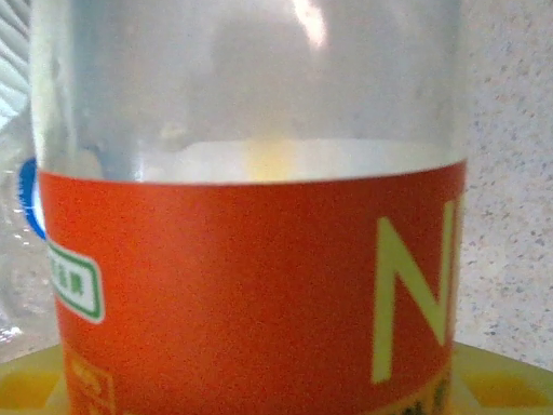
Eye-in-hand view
Pick the farther one: the point at (x=542, y=284) or the point at (x=508, y=403). Format: JSON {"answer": "point at (x=542, y=284)"}
How far is the point at (x=501, y=108) from where the picture was taken? Use centimeters. Roughly is fine. Format: JSON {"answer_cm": 31}
How far away from the viewer does the point at (x=483, y=317) sit? Use centimeters. Roughly is fine. Format: JSON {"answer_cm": 28}
Tell me how far into the scene the point at (x=3, y=123) sits, measured from the camera. Use centimeters. Roughly is fine. Format: JSON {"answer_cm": 27}
Report the depth value at the point at (x=533, y=104). Use centimeters. Roughly is fine. Format: JSON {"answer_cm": 31}
